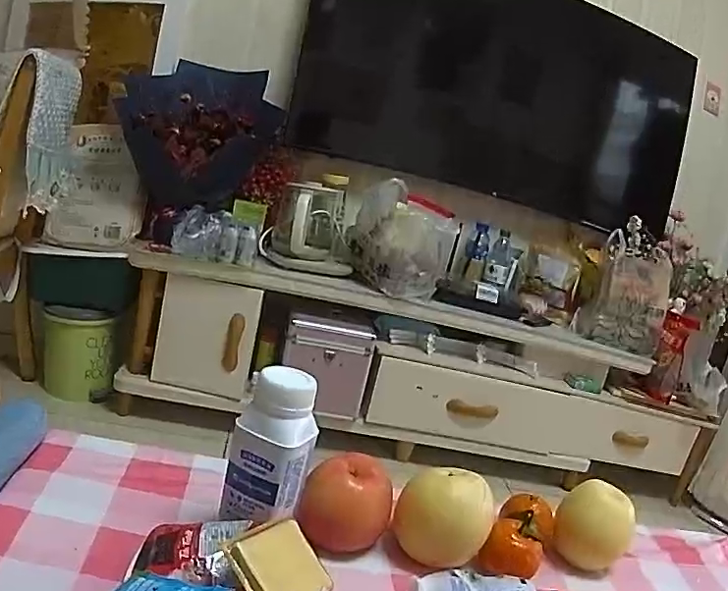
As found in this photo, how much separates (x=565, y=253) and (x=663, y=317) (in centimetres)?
35.4

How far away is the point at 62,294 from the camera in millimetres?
1464

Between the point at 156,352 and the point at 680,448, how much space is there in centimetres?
160.8

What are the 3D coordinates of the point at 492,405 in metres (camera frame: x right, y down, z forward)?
(0.350, 0.285, 1.582)

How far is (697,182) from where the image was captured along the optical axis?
6.130 ft

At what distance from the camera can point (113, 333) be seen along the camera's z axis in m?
1.500

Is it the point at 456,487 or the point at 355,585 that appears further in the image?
the point at 456,487

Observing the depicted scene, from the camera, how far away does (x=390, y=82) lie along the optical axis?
1.650m

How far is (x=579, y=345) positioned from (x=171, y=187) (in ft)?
3.784

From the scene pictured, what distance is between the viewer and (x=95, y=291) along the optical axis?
1.466m

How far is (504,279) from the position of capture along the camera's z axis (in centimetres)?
172.5

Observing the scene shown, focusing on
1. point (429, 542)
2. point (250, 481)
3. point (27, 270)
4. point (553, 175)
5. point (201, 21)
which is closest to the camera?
point (250, 481)

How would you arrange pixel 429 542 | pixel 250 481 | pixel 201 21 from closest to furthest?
pixel 250 481, pixel 429 542, pixel 201 21

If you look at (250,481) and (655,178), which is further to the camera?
(655,178)

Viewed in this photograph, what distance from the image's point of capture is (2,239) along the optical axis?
54.76 inches

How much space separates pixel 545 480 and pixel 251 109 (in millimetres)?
1348

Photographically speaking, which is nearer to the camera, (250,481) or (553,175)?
(250,481)

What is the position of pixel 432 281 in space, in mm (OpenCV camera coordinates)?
(176, -40, 1546)

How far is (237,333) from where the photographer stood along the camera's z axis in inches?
57.64

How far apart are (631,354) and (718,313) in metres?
0.438

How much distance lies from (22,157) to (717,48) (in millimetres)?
2189

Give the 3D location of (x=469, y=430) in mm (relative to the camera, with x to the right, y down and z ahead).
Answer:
(288, 354, 1585)

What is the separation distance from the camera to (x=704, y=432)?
5.655ft
